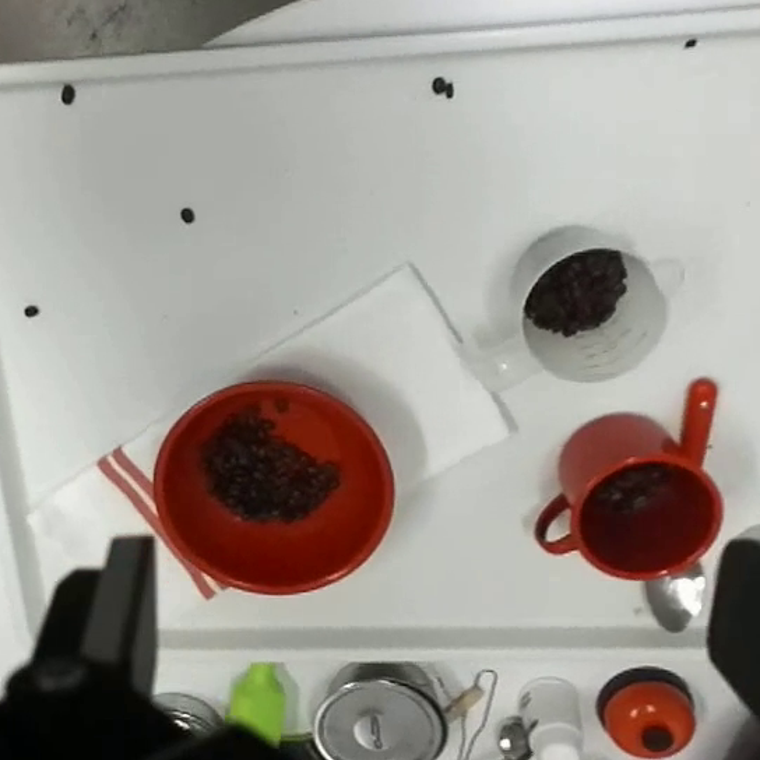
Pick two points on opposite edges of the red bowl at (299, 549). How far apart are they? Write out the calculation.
Actual size ≈ 16.8 cm
Opposite edges: (151, 488), (394, 488)
Apparent size = 394 − 151 = 243 px
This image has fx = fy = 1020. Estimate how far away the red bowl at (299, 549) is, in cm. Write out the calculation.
Distance = focal length × actual size ÷ apparent size = 1020 × 16.8 ÷ 243 = 70.5 cm
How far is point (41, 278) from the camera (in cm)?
71.6
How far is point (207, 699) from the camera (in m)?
0.854
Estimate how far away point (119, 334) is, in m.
0.728
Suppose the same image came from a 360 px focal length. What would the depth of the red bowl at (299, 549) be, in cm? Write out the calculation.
Distance = focal length × actual size ÷ apparent size = 360 × 16.8 ÷ 243 = 24.9 cm
